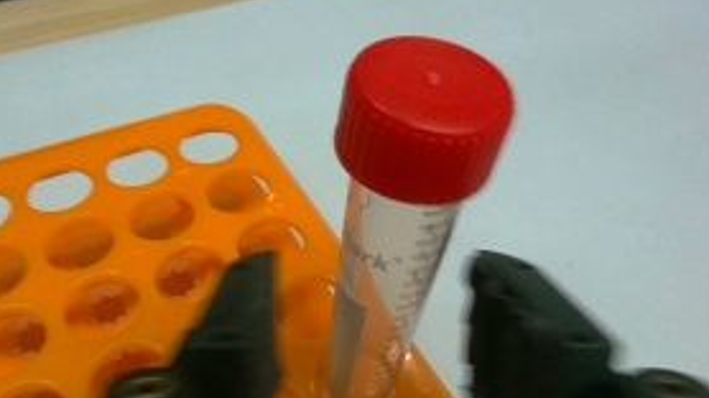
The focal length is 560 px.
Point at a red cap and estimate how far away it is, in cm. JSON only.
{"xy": [427, 95], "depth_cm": 6.4}
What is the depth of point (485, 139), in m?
0.063
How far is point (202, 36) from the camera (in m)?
0.294
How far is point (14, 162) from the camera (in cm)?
16.2
